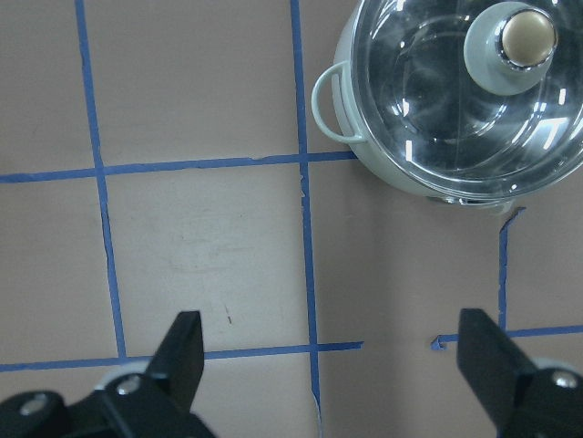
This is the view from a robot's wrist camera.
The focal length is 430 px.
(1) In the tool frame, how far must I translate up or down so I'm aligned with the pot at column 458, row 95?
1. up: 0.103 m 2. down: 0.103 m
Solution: 1
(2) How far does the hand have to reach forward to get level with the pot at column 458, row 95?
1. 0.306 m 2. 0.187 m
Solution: 1
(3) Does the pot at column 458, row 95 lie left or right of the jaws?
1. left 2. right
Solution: 2
